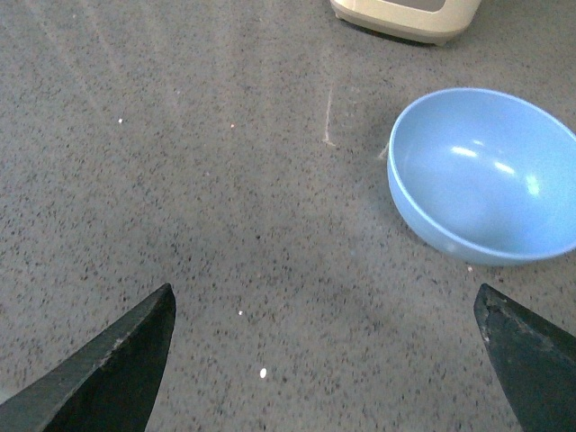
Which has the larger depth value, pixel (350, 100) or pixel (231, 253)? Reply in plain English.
I'd go with pixel (350, 100).
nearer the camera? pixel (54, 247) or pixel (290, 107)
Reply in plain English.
Pixel (54, 247) is nearer.
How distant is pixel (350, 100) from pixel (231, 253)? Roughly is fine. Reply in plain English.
Somewhere around 18 cm.
